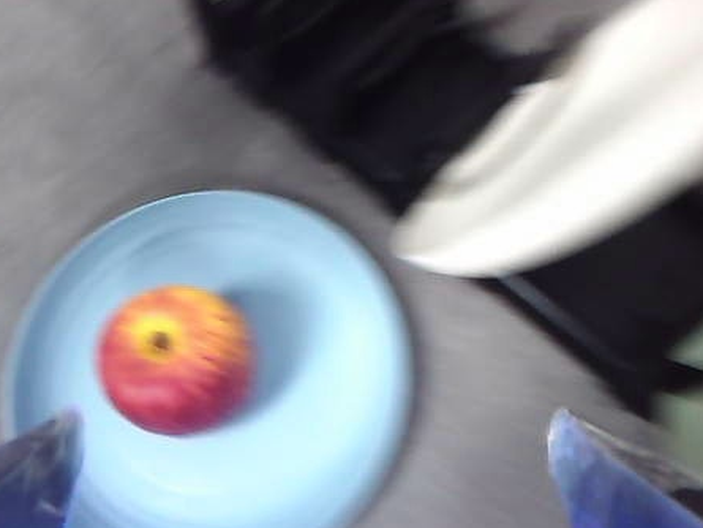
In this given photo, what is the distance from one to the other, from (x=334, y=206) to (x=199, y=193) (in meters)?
0.077

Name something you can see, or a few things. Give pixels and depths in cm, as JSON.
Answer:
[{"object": "plate", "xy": [310, 391], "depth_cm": 36.8}]

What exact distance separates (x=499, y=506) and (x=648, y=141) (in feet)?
0.667

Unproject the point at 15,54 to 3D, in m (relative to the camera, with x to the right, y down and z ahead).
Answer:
(-0.212, -0.132, 0.447)

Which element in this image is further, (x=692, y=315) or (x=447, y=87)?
(x=447, y=87)

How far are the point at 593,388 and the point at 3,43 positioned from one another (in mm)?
408

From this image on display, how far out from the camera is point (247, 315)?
384 millimetres

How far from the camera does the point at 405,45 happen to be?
40.8 centimetres

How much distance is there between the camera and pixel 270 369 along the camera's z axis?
1.223 feet

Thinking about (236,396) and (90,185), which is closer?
(236,396)

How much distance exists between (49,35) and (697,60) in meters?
0.382

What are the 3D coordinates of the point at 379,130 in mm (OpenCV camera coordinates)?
(16, -76, 413)

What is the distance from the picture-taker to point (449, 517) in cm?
35.1

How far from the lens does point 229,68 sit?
1.403 ft

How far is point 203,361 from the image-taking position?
0.311m

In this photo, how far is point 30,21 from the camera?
0.455m

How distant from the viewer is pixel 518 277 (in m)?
0.372
